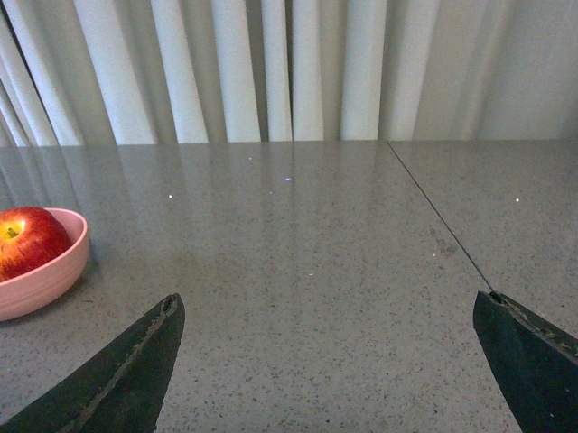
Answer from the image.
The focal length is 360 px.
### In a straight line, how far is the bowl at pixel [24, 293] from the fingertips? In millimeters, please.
284

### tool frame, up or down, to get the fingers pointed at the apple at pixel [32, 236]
down

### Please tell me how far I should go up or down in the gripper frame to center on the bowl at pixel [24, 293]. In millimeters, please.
down: 120

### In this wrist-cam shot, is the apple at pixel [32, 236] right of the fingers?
Nope

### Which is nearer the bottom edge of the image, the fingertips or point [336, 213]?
The fingertips

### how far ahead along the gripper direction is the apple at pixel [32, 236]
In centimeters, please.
19.0

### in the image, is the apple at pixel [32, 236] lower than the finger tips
Nope

